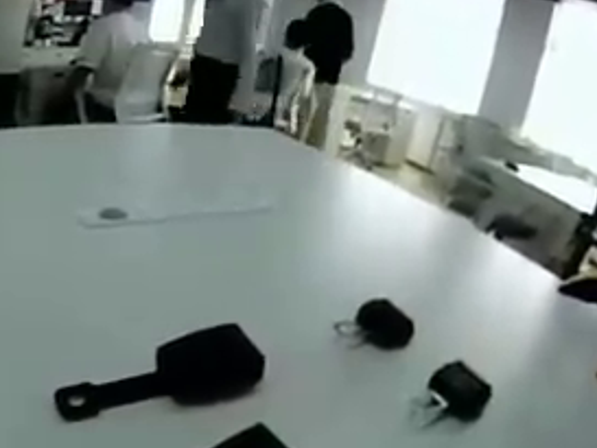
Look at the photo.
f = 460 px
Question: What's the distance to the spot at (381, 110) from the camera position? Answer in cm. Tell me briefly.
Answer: The depth of the spot at (381, 110) is 437.2 cm.

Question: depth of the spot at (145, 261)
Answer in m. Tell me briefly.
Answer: The range from the camera to the spot at (145, 261) is 0.474 m.

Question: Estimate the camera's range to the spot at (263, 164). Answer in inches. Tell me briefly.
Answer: The range from the camera to the spot at (263, 164) is 36.8 in.

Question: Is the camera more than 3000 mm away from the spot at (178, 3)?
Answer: Yes

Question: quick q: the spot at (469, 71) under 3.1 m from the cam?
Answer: No

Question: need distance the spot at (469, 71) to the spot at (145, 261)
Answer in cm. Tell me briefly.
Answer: The spot at (469, 71) and the spot at (145, 261) are 479.8 cm apart.

